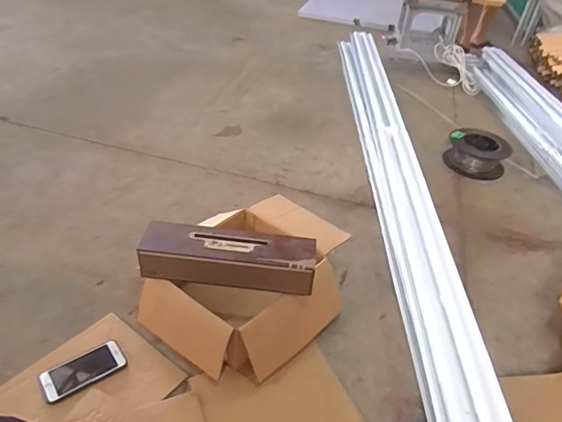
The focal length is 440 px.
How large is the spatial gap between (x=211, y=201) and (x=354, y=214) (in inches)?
18.54

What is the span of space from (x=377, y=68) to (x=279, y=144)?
0.647 metres

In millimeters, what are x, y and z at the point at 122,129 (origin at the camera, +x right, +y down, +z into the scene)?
(-612, -314, 1731)

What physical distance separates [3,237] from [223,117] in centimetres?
95.6

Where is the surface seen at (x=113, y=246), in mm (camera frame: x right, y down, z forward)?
(-466, 99, 1249)

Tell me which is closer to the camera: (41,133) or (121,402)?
(121,402)

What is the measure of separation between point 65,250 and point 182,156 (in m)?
0.566

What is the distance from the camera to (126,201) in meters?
1.400

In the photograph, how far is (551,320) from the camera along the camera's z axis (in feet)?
3.736

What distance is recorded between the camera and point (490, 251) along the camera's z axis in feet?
4.399

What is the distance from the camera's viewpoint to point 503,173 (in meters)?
1.741

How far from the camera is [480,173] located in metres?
1.717

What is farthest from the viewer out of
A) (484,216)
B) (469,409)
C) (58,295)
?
(484,216)

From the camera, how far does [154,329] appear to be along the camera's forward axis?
100.8cm

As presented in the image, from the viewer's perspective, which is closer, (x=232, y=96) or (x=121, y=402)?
(x=121, y=402)

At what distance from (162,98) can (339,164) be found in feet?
2.743

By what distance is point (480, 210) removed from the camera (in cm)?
153.4

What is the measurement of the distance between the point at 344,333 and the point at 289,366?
0.170 meters

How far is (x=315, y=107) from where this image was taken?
6.933 feet

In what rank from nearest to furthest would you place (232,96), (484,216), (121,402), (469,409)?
(469,409), (121,402), (484,216), (232,96)

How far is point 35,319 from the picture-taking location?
1.052 metres

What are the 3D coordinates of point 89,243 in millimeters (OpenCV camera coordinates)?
(-534, 90, 1256)

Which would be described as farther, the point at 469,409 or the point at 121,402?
the point at 121,402
